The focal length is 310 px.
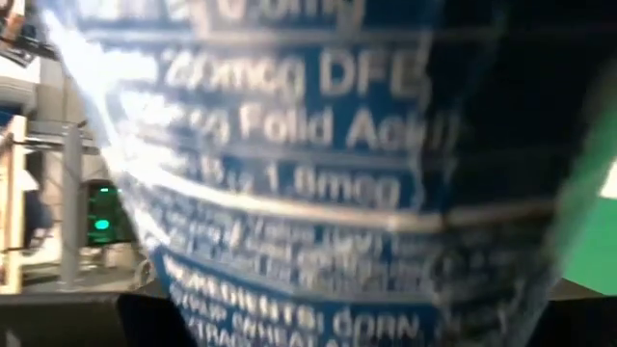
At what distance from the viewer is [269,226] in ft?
0.18

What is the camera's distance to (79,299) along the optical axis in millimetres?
35

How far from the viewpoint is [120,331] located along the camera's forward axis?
0.04m

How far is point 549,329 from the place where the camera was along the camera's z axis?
0.05 m

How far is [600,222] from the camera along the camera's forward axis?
253 millimetres

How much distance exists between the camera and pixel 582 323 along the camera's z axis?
43 millimetres
